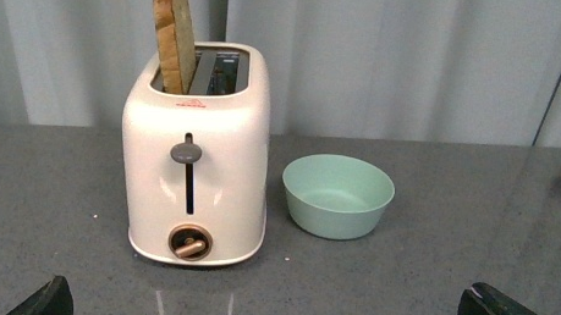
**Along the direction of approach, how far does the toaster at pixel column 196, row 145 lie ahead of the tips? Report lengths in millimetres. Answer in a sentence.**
To be level with the toaster at pixel column 196, row 145, the gripper must still advance 269 millimetres.

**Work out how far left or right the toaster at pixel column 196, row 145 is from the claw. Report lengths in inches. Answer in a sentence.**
The lateral offset of the toaster at pixel column 196, row 145 from the gripper fingertips is 1.0 inches to the left.

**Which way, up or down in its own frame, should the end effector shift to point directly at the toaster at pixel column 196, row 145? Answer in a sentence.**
In gripper coordinates, pointing straight at the toaster at pixel column 196, row 145 requires the gripper to move down.

